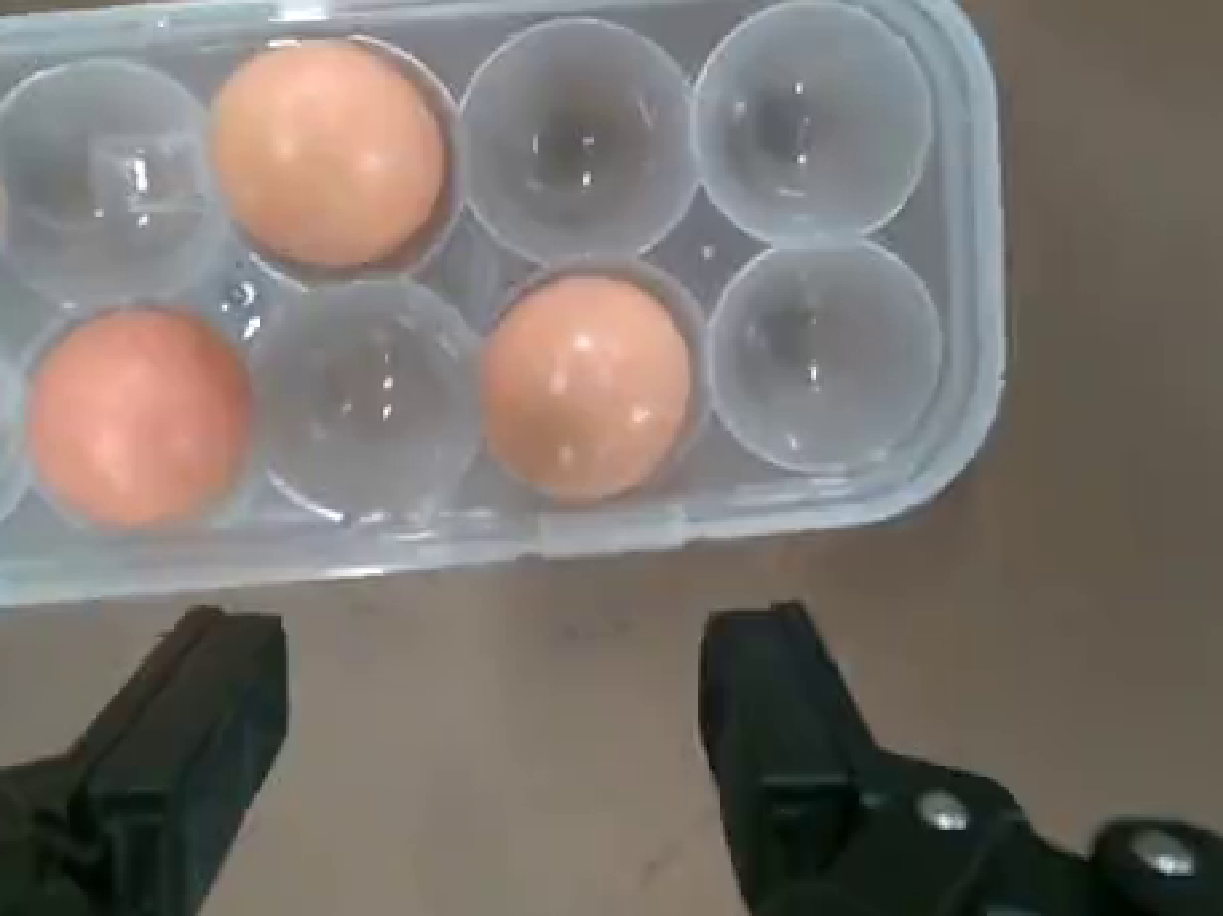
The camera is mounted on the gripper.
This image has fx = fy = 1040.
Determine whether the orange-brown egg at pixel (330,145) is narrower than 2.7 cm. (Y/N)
N.
